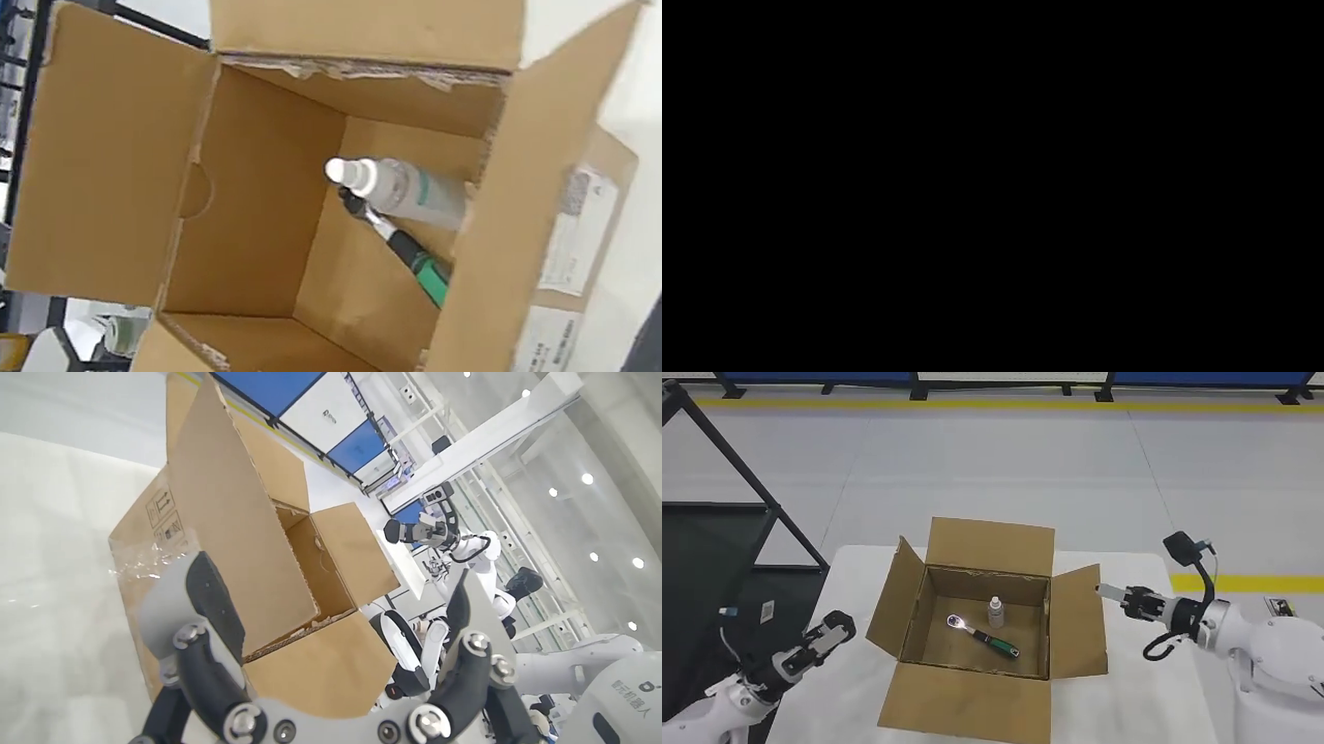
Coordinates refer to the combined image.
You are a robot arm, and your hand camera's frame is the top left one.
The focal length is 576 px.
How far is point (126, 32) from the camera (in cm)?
42.8
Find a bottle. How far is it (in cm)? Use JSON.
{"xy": [398, 190], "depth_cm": 39.6}
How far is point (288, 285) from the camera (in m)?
0.60
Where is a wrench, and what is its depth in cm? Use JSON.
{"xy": [416, 263], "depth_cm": 47.0}
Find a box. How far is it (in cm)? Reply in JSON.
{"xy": [254, 212], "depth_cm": 55.0}
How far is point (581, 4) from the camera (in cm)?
42.0
